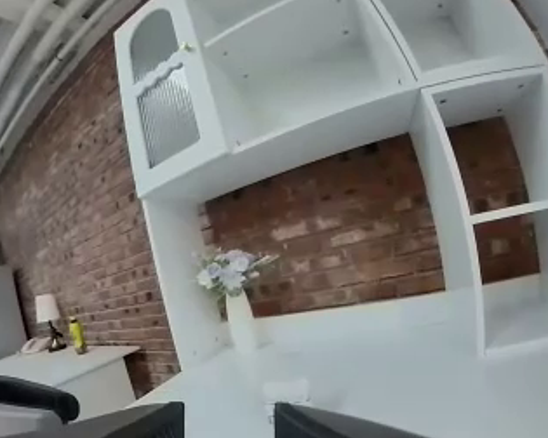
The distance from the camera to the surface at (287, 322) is 778 mm.
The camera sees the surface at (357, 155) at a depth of 825 mm.
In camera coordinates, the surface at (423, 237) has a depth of 747 mm.
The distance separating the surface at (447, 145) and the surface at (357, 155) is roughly 367 mm.
